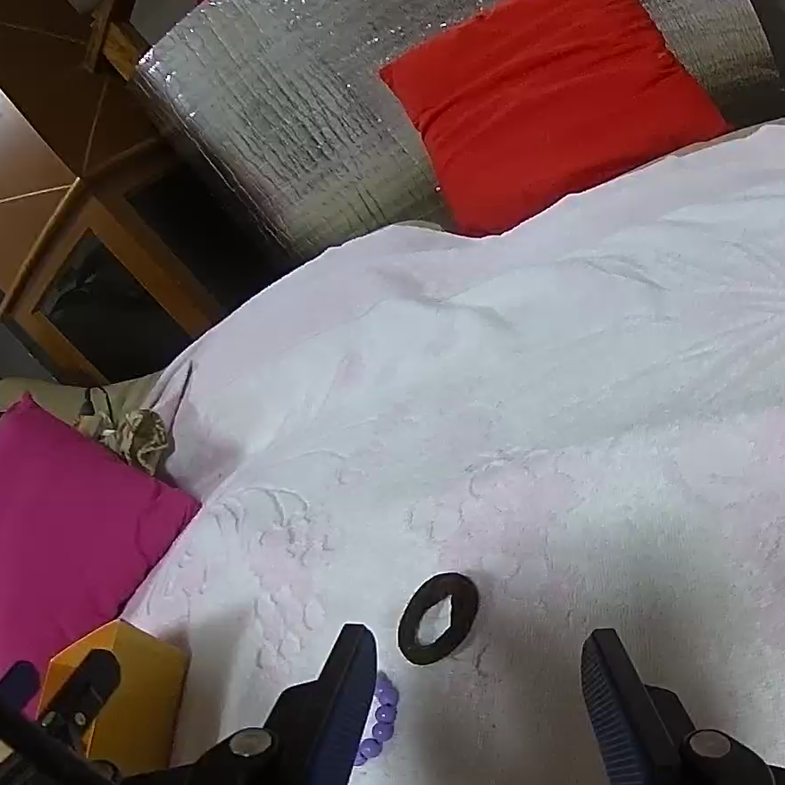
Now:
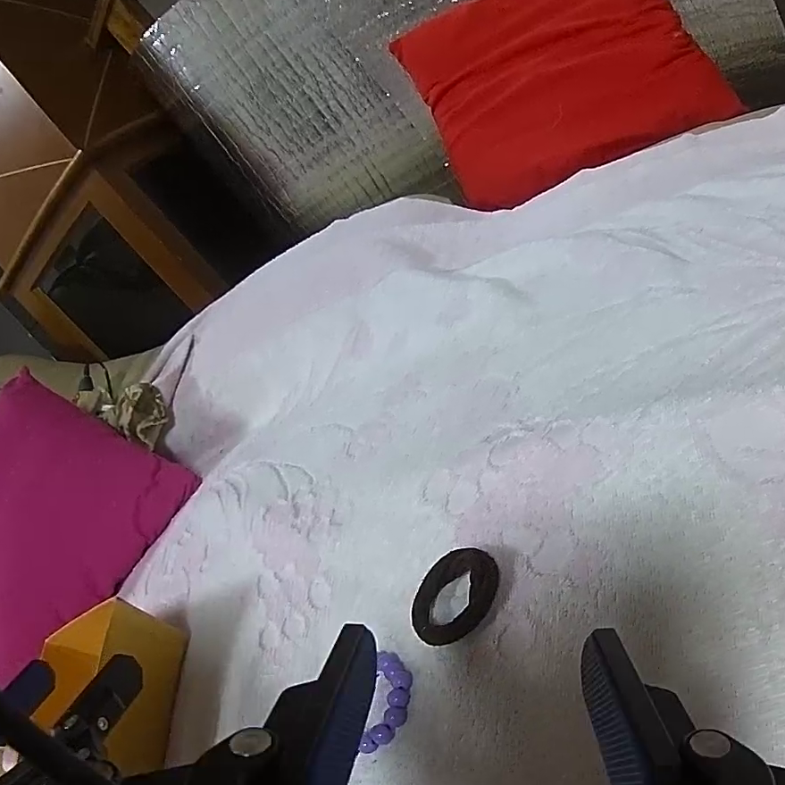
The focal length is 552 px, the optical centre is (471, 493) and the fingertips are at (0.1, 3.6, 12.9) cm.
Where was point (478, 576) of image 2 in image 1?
[459, 599]
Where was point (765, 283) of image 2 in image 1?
[738, 308]
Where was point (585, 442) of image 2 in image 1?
[559, 471]
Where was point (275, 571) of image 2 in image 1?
[271, 593]
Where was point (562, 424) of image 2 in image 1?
[538, 454]
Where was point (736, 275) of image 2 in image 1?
[710, 301]
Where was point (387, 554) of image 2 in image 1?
[376, 577]
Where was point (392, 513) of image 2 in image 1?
[381, 539]
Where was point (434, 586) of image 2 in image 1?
[419, 608]
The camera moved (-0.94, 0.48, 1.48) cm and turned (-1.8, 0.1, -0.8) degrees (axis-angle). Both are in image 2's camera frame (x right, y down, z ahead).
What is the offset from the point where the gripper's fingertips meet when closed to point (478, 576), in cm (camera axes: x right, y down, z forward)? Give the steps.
In image 1: (459, 599)
Lens distortion: small
Without the rotation = (459, 599) rotated by (1.8, -0.1, 0.8) degrees = (457, 581)
Disparity in x = 457 - 478 = -21 px
Pixels from centre = 457 - 471 = -14 px
Depth = (focal length * move right - pixels from centre * move ahead) / disparity = (552 * (-0.94) - (-14) * 1.48) / (-21) = (-518.88 - (-20.72)) / (-21) = -498.16 / (-21) = 23.7 cm
Right of the camera = (x - centre x) * depth / focal length = (478 - 471) * 23.7 / 552 = 0.3 cm
Down from the camera = (y - centre y) * depth / focal length = (576 - 493) * 23.7 / 552 = 3.6 cm
From the fingertips = (right, down, depth) - fingertips = (0.3, 3.6, 23.7) - (0.1, 3.6, 12.9) = (0.2, 0.0, 10.8) cm
Would closing now pinch that exact spot? no
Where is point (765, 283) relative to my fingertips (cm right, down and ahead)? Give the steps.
In image 1: (738, 308)
Lens distortion: too large to triangulate
Depth by eye ~ 25.2 cm
Right of the camera ~ 16.0 cm
Down from the camera ~ -11.4 cm
From the fingertips = (right, down, depth) - fingertips = (16.0, -11.4, 25.2) - (0.1, 3.6, 12.9) = (15.9, -15.0, 12.3) cm
Would closing now pinch that exact spot? no
